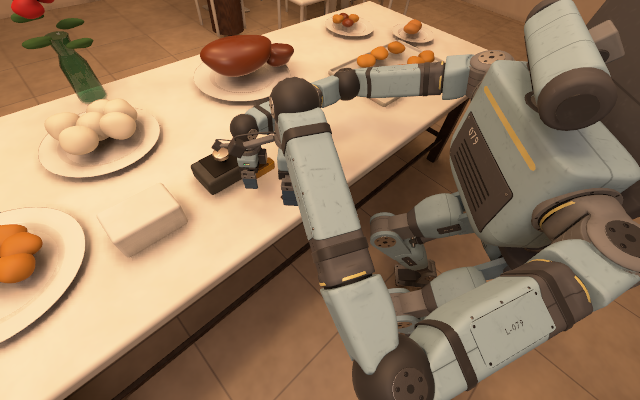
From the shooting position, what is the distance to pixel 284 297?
1527 mm

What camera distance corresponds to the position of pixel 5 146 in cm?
100.5

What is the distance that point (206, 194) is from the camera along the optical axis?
935 mm

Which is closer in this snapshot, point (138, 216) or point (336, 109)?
point (138, 216)

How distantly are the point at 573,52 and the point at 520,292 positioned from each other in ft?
1.217

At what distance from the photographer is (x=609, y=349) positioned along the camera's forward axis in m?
1.475

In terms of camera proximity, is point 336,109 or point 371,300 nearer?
point 371,300

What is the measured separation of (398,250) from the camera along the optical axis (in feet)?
4.289

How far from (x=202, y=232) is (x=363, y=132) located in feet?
2.365

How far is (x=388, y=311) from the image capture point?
0.355 meters

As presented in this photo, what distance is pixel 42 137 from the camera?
104.3cm

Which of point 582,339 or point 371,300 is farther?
point 582,339

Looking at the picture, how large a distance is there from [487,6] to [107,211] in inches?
220.81

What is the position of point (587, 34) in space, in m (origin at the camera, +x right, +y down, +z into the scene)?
(0.427, -0.264, 0.463)

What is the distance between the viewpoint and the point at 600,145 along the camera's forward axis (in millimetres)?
515

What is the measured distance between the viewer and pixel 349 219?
0.379 meters

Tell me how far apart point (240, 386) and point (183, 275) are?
80.3 centimetres

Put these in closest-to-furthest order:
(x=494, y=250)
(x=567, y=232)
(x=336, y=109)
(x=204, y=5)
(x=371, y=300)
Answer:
(x=371, y=300) < (x=567, y=232) < (x=494, y=250) < (x=336, y=109) < (x=204, y=5)

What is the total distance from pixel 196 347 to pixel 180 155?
0.912 m

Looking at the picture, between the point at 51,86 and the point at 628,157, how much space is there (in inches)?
142.28

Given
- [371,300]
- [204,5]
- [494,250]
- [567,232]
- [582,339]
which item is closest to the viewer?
[371,300]

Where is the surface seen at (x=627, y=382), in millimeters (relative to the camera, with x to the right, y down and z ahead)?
(1472, 874, 1387)

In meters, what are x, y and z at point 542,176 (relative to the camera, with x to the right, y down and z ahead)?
(0.401, -0.042, 0.522)
